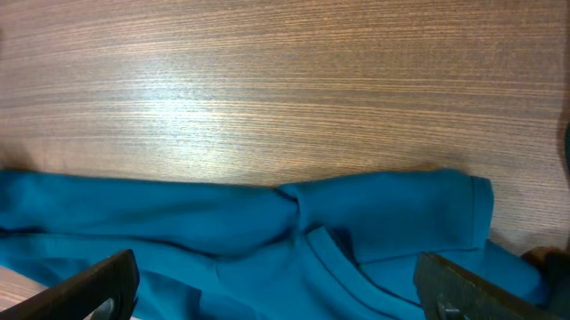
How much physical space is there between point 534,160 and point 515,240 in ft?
0.22

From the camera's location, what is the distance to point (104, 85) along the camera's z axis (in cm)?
34.8

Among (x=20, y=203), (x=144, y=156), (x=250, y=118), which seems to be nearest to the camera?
(x=250, y=118)

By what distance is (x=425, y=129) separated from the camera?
24.7 centimetres

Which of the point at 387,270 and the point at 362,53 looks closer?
the point at 387,270

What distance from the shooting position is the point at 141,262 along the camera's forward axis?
315 millimetres

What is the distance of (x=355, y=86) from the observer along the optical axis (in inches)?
10.30

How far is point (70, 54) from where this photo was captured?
36.1 cm

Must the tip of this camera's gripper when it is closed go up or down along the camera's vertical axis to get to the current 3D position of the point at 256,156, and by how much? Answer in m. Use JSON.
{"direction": "up", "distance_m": 0.038}

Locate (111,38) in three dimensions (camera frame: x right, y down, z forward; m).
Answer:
(-0.203, -0.144, 0.340)

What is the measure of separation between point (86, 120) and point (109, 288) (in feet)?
1.16

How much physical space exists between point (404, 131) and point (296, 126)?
0.10 m

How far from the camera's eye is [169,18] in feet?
1.03

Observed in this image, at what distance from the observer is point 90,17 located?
0.35 m

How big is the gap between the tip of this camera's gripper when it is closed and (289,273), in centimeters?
15.9

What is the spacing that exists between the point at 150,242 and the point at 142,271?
35 mm

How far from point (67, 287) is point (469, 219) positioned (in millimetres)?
227

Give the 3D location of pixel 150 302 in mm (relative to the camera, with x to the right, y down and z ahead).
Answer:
(-144, 156, 312)

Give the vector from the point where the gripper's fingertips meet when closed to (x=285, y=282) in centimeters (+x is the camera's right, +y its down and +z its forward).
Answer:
(0.3, 6.9, 14.7)

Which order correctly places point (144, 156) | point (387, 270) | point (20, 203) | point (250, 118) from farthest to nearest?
point (20, 203), point (144, 156), point (250, 118), point (387, 270)

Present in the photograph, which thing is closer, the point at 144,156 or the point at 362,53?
the point at 362,53

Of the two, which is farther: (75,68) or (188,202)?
(75,68)

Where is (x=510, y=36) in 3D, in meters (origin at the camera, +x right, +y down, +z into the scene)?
(0.180, -0.097, 0.225)

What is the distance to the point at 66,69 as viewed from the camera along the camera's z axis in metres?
0.36

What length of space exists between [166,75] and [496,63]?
0.31 m

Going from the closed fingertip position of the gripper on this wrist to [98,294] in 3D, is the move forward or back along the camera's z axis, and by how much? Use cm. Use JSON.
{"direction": "back", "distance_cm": 2.1}

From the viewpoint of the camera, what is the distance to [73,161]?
37.0cm
